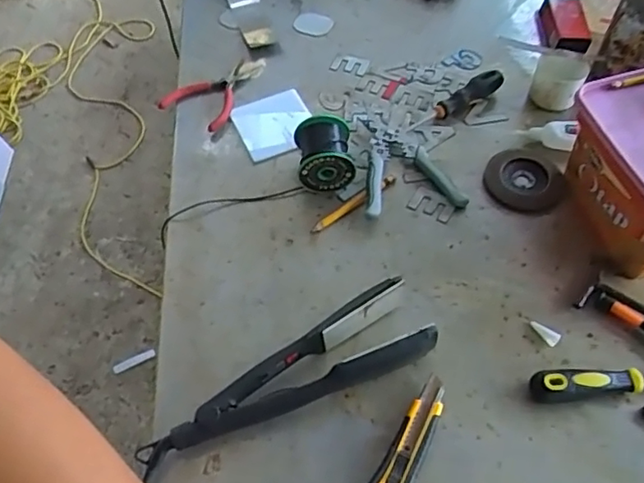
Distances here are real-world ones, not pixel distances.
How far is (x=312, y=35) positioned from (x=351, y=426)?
618 millimetres

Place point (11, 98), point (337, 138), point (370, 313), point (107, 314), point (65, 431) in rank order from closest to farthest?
point (65, 431)
point (370, 313)
point (337, 138)
point (107, 314)
point (11, 98)

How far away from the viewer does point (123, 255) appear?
160.6 cm

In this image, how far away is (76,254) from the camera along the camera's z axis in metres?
1.608

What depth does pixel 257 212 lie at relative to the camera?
2.400ft

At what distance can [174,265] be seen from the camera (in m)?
0.693

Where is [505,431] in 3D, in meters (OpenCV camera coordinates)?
(0.179, 0.186, 0.575)

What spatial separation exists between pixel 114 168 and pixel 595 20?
1375 mm

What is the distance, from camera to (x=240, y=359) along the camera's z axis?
623 millimetres

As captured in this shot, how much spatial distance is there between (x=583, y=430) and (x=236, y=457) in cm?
33.7

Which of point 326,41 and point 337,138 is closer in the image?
point 337,138

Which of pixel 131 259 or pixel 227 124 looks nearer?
pixel 227 124

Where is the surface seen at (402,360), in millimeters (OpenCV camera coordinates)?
(80, 117, 582)

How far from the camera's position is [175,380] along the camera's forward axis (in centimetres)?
60.6

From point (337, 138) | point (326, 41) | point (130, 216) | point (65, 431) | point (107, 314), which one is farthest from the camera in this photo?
point (130, 216)

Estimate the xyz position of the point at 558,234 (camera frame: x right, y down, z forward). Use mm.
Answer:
(282, -8, 702)

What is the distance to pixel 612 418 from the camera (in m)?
0.583

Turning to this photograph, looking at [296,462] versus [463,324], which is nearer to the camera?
[296,462]

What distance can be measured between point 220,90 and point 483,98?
37.5 centimetres

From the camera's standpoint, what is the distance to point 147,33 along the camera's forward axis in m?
2.165

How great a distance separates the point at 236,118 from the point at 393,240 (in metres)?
0.316

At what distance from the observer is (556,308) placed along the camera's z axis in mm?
651

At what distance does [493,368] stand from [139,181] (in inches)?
55.03
